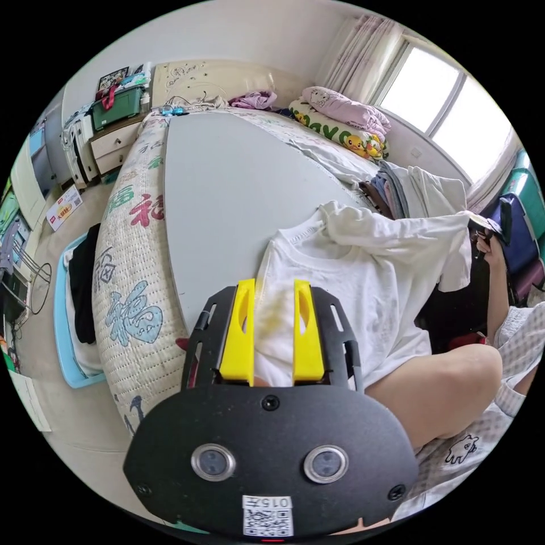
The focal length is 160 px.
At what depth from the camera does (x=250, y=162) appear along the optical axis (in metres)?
0.341

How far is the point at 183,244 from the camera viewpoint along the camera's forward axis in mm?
188

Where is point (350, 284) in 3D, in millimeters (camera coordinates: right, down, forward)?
(115, 12, 228)

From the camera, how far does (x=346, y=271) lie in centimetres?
23.8

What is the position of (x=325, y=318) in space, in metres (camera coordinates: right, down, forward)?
(0.028, 0.023, 0.085)

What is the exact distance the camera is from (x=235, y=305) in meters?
0.094

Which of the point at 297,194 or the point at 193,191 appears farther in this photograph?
the point at 297,194

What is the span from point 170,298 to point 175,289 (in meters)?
0.012

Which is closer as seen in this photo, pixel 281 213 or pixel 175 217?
pixel 175 217

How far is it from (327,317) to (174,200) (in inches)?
11.36

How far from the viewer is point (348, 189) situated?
431 millimetres

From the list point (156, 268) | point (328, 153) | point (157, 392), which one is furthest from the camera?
point (328, 153)

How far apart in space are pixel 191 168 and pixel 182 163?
0.044 metres

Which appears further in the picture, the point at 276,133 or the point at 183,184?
the point at 276,133

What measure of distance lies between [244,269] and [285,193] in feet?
0.660

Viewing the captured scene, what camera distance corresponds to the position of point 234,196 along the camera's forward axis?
258 mm

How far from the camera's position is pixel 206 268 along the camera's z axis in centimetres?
18.1

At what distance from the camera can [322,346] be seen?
0.070m

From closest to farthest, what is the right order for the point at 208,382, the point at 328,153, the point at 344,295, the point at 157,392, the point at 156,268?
1. the point at 208,382
2. the point at 157,392
3. the point at 156,268
4. the point at 344,295
5. the point at 328,153

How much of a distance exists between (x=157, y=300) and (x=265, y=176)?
0.321 meters

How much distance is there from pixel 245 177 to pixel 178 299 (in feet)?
0.910

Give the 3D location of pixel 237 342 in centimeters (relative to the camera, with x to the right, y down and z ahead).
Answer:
(-1.9, 3.2, 7.3)

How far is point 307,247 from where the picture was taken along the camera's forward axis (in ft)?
0.797
